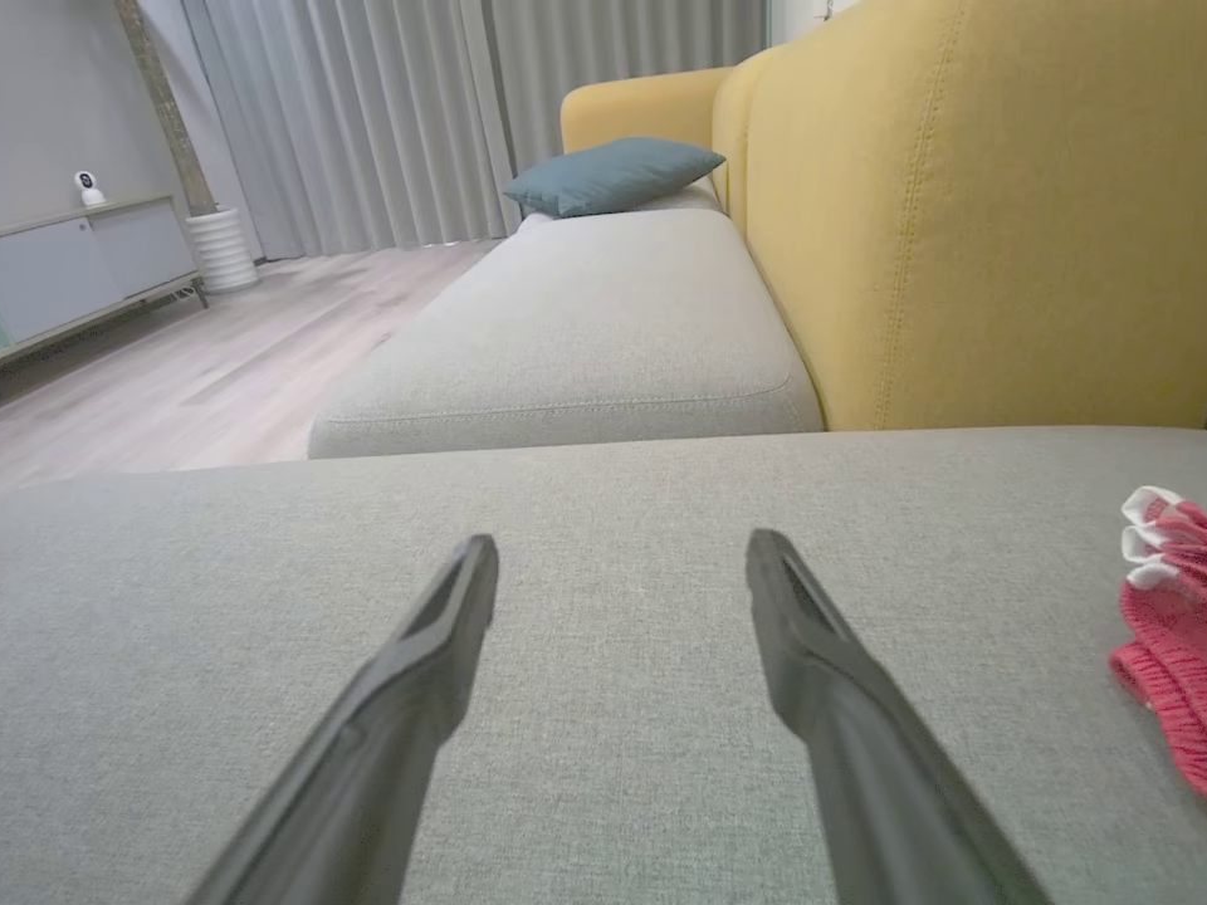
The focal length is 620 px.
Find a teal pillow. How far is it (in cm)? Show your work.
Position in the image: (609, 177)
Endpoints: (519, 203), (708, 150)
Span in the image = √((708 − 519)² + (203 − 150)²) = 196 px
True span ≈ 53.6 cm
Depth = focal length × true span / span in the image = 620 × 53.6 / 196 = 169.6 cm
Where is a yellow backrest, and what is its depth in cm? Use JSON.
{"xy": [1029, 159], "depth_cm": 42.1}
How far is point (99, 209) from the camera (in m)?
2.331
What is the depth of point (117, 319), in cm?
282.9
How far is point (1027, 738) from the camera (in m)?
0.215
